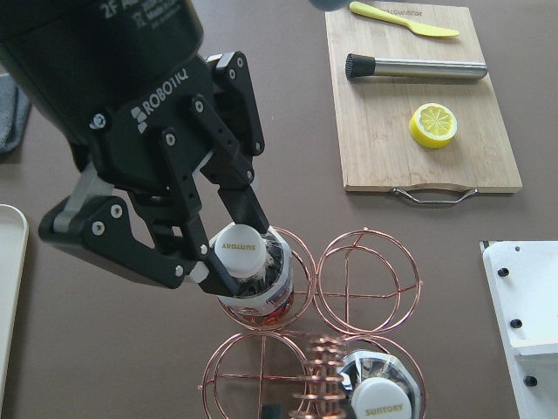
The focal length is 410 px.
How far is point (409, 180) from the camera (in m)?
0.52
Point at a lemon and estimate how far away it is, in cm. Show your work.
Position in the image: (432, 126)
Edges: (417, 109), (449, 142)
Size in the image = √((449 − 417)² + (142 − 109)²) = 46 px
True size ≈ 6.1 cm
Depth = focal length × true size ÷ size in the image = 410 × 6.1 ÷ 46 = 54.4 cm
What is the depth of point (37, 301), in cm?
43.1
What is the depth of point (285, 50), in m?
0.60
